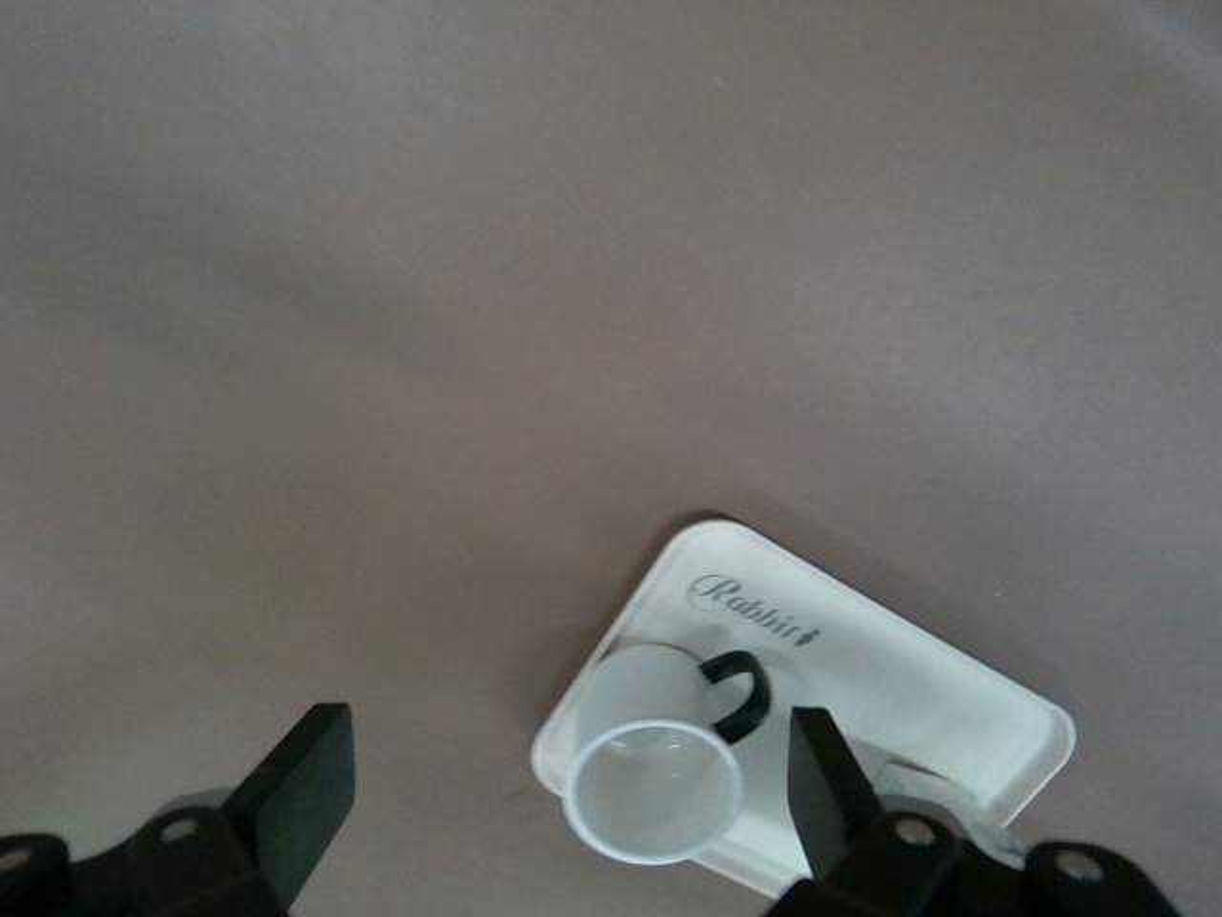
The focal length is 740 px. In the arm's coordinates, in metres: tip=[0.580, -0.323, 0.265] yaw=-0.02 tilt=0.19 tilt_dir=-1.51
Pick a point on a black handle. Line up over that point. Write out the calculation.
Black handle: pixel (732, 663)
Spot straight below the gripper: (590, 445)
Offset right in the image: about 0.081 m
Offset up in the image: about -0.130 m
Image right, in the arm's axes = (cos(yaw), sin(yaw)) = (cos(-0.02), sin(-0.02)) = (1.000, -0.020)
Image up, in the arm's axes = (-sin(yaw), cos(yaw)) = (0.020, 1.000)
Move = offset right * image right + offset up * image up = 0.081 * (1.000, -0.020) + (-0.130) * (0.020, 1.000) = (0.078, -0.132) m
Target = tip + move = (0.580, -0.323) + (0.078, -0.132) = (0.658, -0.455) m
Distance to move = sqrt(0.078^2 + (-0.132)^2) = 0.153 m
Lined up before moving (within 0.02 m)? 0.153 >= 0.02, so no
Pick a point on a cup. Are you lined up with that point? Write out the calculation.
Cup: pixel (655, 774)
Spot straight below the gripper: (590, 445)
Offset right in the image: about 0.034 m
Offset up in the image: about -0.208 m
Image right, in the arm's axes = (cos(yaw), sin(yaw)) = (cos(-0.02), sin(-0.02)) = (1.000, -0.020)
Image up, in the arm's axes = (-sin(yaw), cos(yaw)) = (0.020, 1.000)
Move = offset right * image right + offset up * image up = 0.034 * (1.000, -0.020) + (-0.208) * (0.020, 1.000) = (0.030, -0.209) m
Target = tip + move = (0.580, -0.323) + (0.030, -0.209) = (0.610, -0.532) m
Distance to move = sqrt(0.030^2 + (-0.209)^2) = 0.211 m
Lined up (within 0.02 m)? 0.211 >= 0.02, so no
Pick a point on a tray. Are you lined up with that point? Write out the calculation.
Tray: pixel (909, 698)
Spot straight below the gripper: (590, 445)
Offset right in the image: about 0.201 m
Offset up in the image: about -0.174 m
Image right, in the arm's axes = (cos(yaw), sin(yaw)) = (cos(-0.02), sin(-0.02)) = (1.000, -0.020)
Image up, in the arm's axes = (-sin(yaw), cos(yaw)) = (0.020, 1.000)
Move = offset right * image right + offset up * image up = 0.201 * (1.000, -0.020) + (-0.174) * (0.020, 1.000) = (0.198, -0.178) m
Target = tip + move = (0.580, -0.323) + (0.198, -0.178) = (0.778, -0.501) m
Distance to move = sqrt(0.198^2 + (-0.178)^2) = 0.266 m
Lined up (within 0.02 m)? 0.266 >= 0.02, so no
